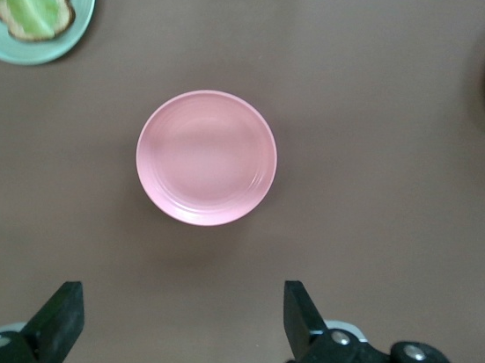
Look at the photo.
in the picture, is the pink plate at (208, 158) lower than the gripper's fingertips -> no
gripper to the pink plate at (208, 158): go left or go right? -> right
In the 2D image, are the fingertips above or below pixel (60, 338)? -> above
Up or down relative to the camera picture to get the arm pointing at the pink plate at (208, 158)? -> up
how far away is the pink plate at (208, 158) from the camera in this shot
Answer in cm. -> 50.1
